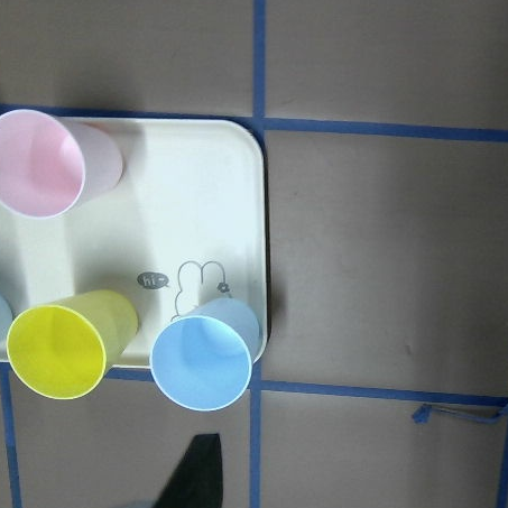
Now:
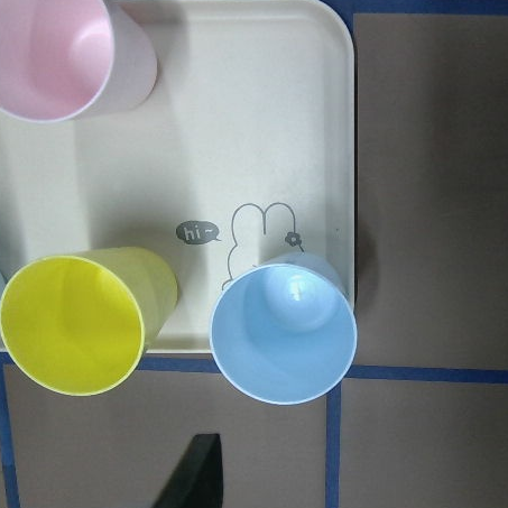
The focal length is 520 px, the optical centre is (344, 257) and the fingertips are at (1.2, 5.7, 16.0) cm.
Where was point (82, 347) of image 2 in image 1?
[65, 364]
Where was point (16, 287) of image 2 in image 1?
[18, 324]
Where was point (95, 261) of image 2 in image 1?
[73, 309]
